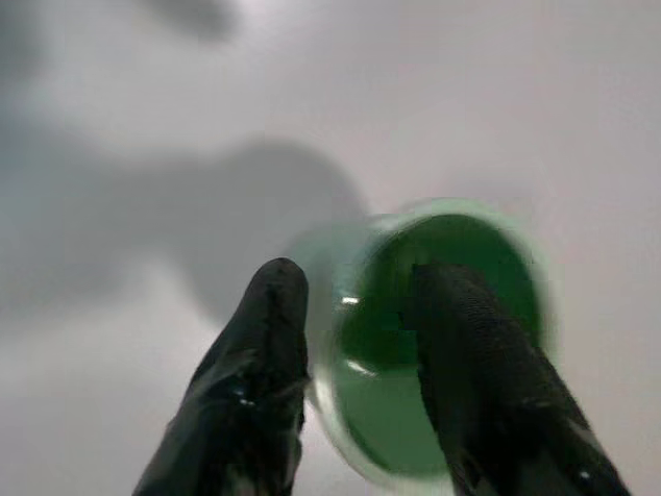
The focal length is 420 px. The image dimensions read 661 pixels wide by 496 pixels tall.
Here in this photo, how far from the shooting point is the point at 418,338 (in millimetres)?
87

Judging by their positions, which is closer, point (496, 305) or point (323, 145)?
point (496, 305)

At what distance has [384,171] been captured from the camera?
7.21 inches

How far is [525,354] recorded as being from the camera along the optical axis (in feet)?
0.20

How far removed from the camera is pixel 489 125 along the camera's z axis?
0.20m

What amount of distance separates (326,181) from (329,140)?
1.8 centimetres

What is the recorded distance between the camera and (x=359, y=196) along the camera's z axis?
7.10 inches

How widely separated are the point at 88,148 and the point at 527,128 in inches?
7.50

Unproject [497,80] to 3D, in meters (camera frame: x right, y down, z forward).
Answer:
(0.079, -0.079, 0.198)

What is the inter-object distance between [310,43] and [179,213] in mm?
88

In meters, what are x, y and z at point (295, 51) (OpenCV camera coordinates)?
(-0.015, -0.081, 0.174)

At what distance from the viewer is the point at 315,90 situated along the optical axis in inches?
6.98

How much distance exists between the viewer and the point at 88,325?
0.518 feet

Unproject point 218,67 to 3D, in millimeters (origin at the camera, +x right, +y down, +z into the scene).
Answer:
(-44, -71, 166)

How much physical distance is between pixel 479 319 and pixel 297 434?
35mm

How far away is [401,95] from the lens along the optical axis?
0.610 feet

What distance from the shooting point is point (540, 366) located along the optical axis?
61mm

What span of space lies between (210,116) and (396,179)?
81 mm

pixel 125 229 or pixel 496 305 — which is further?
pixel 125 229

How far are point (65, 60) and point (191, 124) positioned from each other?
0.05 m
